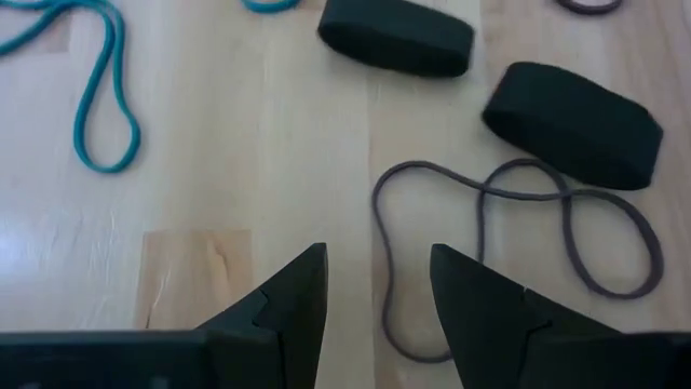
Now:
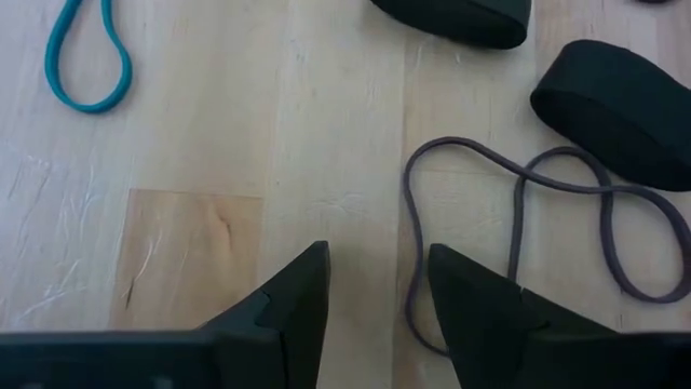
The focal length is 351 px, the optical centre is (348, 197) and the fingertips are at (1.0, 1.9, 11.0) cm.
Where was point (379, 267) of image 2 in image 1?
[355, 284]
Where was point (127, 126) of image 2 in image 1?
[140, 181]
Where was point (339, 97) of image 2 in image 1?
[311, 136]
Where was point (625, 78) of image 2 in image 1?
[562, 93]
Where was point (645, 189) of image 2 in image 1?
[602, 191]
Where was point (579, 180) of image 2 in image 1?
[538, 189]
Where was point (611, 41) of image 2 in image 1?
[550, 59]
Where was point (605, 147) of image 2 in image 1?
[556, 156]
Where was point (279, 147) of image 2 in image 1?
[262, 186]
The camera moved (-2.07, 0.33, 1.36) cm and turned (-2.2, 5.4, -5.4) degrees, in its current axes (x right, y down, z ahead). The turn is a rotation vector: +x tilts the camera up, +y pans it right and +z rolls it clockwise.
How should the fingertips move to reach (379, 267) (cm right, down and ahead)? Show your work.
Same point in image 1: (355, 284)
Lens distortion: small
With the camera's turn undone = (355, 284) rotated by (2.2, -5.4, 5.4) degrees = (314, 269)
Parallax in x = 314 - 379 = -65 px
Pixels from centre = 314 - 348 = -34 px
Depth = (focal length · move right - pixels from centre · move ahead) / parallax = (351 · (-2.07) - (-34) · 1.36) / (-65) = (-726.57 - (-46.24)) / (-65) = -680.33 / (-65) = 10.5 cm
Right of the camera = (x - centre x) · depth / focal length = (379 - 348) · 10.5 / 351 = 0.9 cm
Down from the camera = (y - centre y) · depth / focal length = (267 - 197) · 10.5 / 351 = 2.1 cm
From the fingertips = (right, down, depth) - fingertips = (0.9, 2.1, 10.5) - (1.0, 1.9, 11.0) = (-0.1, 0.2, -0.5) cm
Would the fingertips close on that exact spot? yes
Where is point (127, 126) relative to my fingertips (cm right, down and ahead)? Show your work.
Same point in image 1: (140, 181)
Lens distortion: small
With the camera's turn undone = (140, 181) rotated by (2.2, -5.4, 5.4) degrees = (95, 144)
Parallax in x = 95 - 127 = -32 px
Pixels from centre = 95 - 348 = -253 px
Depth = (focal length · move right - pixels from centre · move ahead) / parallax = (351 · (-2.07) - (-253) · 1.36) / (-32) = (-726.57 - (-344.08)) / (-32) = -382.49 / (-32) = 12.0 cm
Right of the camera = (x - centre x) · depth / focal length = (127 - 348) · 12.0 / 351 = -7.6 cm
Down from the camera = (y - centre y) · depth / focal length = (126 - 197) · 12.0 / 351 = -2.4 cm
From the fingertips = (right, down, depth) - fingertips = (-7.6, -2.4, 12.0) - (1.0, 1.9, 11.0) = (-8.6, -4.3, 1.0) cm
Would the fingertips close on that exact spot? no
